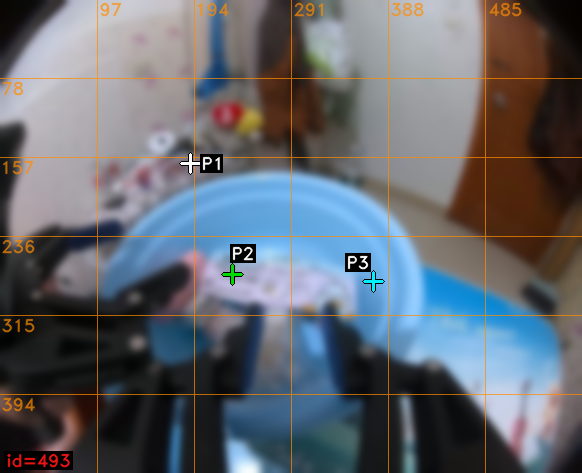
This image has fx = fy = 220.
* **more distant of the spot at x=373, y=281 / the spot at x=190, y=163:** the spot at x=190, y=163
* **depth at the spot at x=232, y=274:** 201 mm
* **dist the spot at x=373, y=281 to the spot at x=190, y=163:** 925 mm
